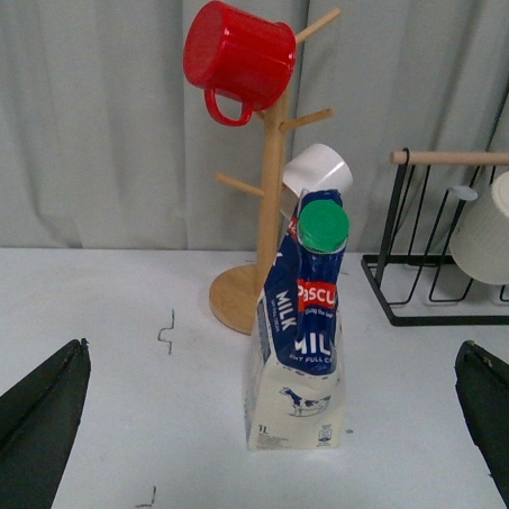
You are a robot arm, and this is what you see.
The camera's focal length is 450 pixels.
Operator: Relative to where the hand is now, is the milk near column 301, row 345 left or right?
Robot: Going by the photo, right.
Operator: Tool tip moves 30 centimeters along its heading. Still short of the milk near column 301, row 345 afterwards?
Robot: no
